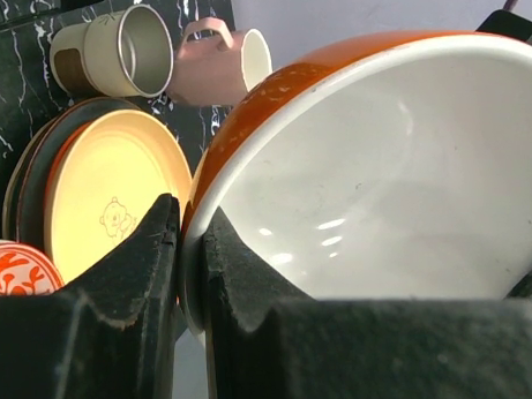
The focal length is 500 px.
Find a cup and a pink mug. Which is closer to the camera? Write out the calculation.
Cup: at (110, 51), depth ≈ 39.0 cm
Pink mug: at (222, 65), depth ≈ 53.1 cm
Compare the depths: 39.0 < 53.1
Closer: cup
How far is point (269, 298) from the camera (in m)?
0.076
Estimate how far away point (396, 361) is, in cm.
3.1
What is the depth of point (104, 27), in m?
0.398
